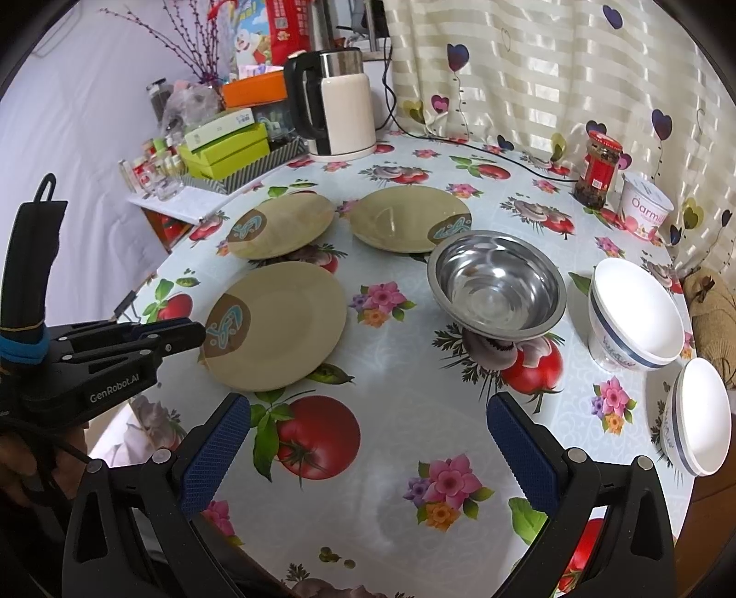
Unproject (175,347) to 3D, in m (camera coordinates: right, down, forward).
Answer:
(-0.128, 0.022, 0.156)

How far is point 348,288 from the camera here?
28.4 cm

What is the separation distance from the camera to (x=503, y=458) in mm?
169

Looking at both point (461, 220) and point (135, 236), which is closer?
point (461, 220)

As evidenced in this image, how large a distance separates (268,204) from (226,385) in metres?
0.279

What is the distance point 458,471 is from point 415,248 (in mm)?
216

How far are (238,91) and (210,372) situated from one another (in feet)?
2.333

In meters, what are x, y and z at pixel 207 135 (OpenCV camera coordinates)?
(-0.318, -0.354, 0.415)

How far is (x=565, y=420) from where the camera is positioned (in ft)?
0.575

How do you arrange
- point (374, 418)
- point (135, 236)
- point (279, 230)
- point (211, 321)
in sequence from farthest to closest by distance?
point (135, 236), point (279, 230), point (211, 321), point (374, 418)

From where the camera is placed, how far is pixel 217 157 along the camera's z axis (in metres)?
0.452

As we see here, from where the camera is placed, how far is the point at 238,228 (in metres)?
0.356

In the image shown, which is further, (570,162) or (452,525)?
(570,162)

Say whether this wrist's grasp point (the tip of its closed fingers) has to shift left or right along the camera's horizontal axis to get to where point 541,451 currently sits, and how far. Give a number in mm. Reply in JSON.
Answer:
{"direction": "right", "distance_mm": 50}

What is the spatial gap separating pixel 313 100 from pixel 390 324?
1.437 feet

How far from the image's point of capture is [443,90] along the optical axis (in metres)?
0.471

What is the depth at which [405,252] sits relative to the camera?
28.4cm

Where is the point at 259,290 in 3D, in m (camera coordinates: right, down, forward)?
(-0.116, -0.025, 0.289)

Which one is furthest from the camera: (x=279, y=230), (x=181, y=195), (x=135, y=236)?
(x=135, y=236)

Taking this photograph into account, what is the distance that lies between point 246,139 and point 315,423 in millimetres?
564

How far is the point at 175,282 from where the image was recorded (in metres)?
0.333

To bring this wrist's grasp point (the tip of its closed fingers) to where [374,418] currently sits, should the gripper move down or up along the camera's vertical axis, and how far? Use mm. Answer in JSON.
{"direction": "down", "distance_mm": 42}

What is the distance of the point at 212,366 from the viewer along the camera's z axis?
229 millimetres

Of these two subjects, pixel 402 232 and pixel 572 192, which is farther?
pixel 572 192

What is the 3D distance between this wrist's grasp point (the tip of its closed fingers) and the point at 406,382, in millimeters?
95

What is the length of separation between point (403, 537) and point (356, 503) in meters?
0.041

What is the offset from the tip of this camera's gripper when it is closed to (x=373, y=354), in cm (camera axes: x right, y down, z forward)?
(0.4, -0.2, 10.6)
